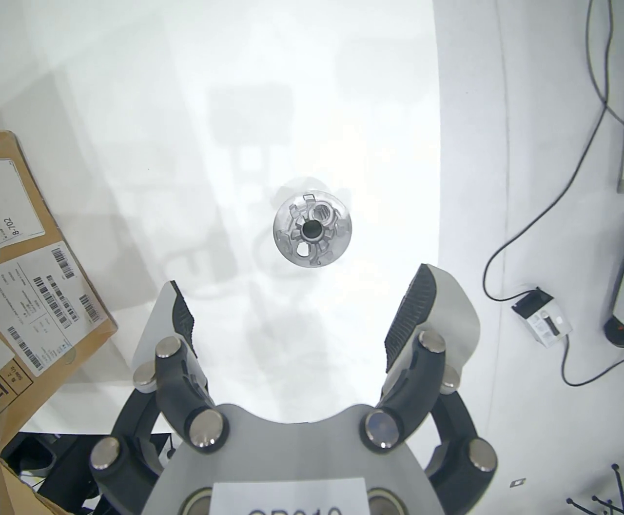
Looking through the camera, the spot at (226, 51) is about 17.3 cm away.
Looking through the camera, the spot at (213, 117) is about 19.2 cm away.
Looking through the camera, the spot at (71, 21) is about 16.2 cm away.
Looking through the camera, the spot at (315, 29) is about 16.6 cm away.
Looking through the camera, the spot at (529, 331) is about 92.3 cm away.
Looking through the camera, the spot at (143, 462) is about 6.3 cm away.
